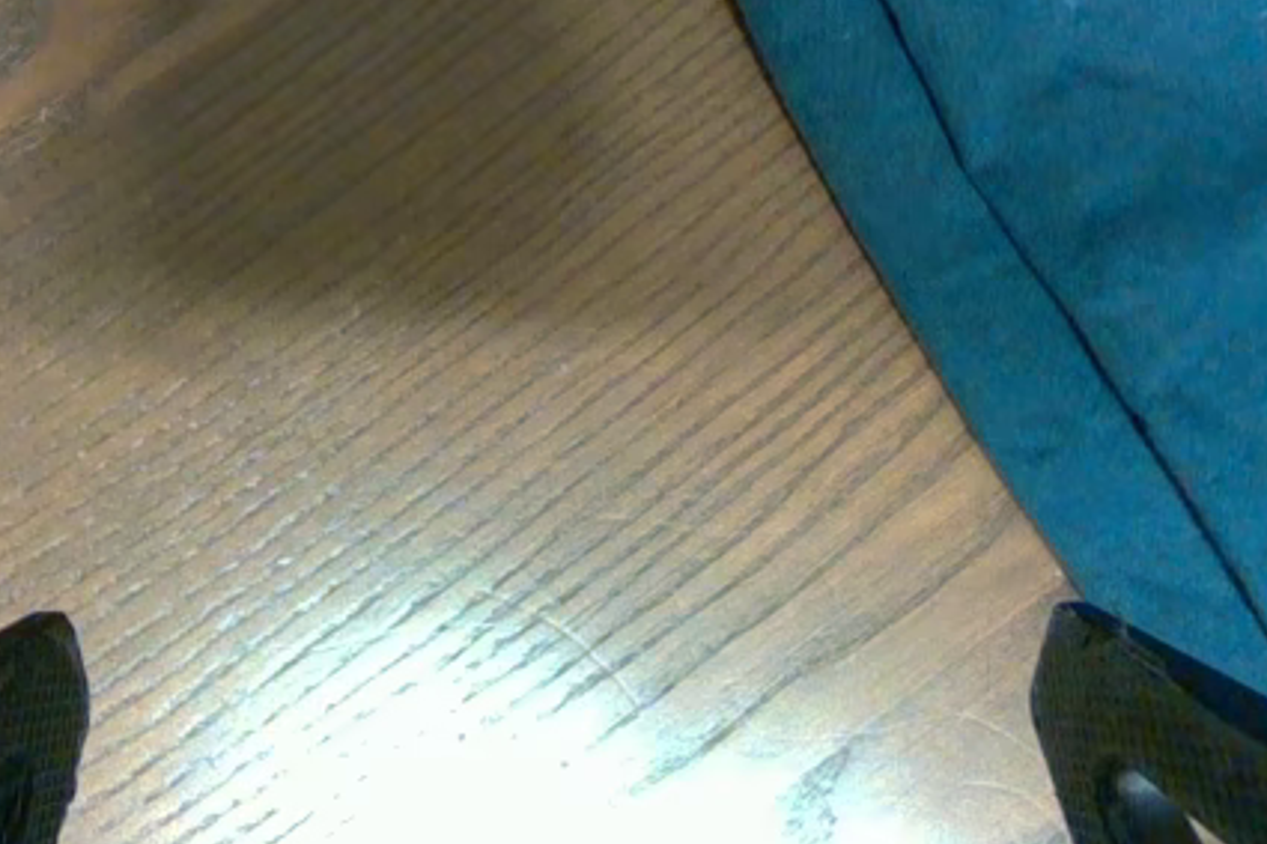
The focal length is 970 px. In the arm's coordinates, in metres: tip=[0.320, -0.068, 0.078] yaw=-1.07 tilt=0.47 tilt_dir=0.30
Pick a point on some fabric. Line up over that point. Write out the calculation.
Fabric: at (1134, 22)
Where the gripper would land: (506, 537)
Gap right in the image ≈ 0.117 m
Gap up in the image ≈ 0.098 m
Image right, in the arm's axes = (cos(yaw), sin(yaw)) = (cos(-1.07), sin(-1.07)) = (0.480, -0.877)
Image up, in the arm's axes = (-sin(yaw), cos(yaw)) = (0.877, 0.480)
Move = gap right × image right + gap up × image up = 0.117 × (0.480, -0.877) + 0.098 × (0.877, 0.480) = (0.142, -0.056) m
Target = tip + move = (0.320, -0.068) + (0.142, -0.056) = (0.462, -0.124) m
Length of the move = √(0.142² + (-0.056)²) = 0.153 m
Lined up before the move (within 0.02 m)? 0.153 ≥ 0.02, so no
